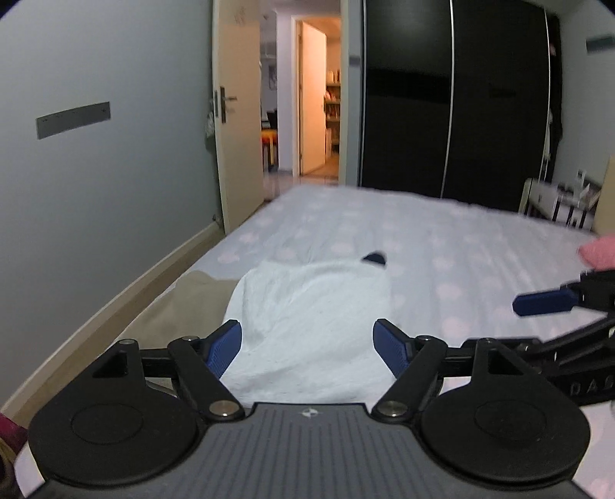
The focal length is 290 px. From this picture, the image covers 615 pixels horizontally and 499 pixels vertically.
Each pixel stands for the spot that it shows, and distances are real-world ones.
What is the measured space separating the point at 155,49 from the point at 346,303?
176.2cm

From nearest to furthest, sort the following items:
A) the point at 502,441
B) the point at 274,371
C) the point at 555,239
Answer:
the point at 502,441, the point at 274,371, the point at 555,239

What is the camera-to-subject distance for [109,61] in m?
0.934

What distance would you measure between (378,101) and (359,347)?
2.251 meters

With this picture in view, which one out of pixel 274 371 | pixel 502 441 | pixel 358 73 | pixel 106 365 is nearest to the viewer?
pixel 502 441

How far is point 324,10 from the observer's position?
8.523 feet

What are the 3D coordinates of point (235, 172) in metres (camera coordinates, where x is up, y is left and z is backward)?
(0.676, 0.613, -2.197)

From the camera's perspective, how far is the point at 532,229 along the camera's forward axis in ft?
3.805

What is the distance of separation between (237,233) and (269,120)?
3391 mm

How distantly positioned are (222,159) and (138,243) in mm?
897

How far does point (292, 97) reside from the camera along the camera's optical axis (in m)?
3.315

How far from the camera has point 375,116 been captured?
2160 mm

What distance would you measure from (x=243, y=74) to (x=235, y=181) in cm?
92.8

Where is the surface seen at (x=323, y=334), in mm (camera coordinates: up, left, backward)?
(-126, -20, -444)

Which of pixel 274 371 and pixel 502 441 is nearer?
pixel 502 441

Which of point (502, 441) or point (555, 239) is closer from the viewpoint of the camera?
point (502, 441)

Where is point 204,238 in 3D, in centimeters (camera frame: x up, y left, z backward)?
(13.0, 81.0, -208.5)

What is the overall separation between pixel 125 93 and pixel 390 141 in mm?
2009

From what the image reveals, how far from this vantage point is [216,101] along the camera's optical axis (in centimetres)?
174.3

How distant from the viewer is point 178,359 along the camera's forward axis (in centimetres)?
8.1

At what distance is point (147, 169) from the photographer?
1.443m

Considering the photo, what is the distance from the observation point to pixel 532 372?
62 millimetres

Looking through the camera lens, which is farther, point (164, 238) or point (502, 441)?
point (164, 238)
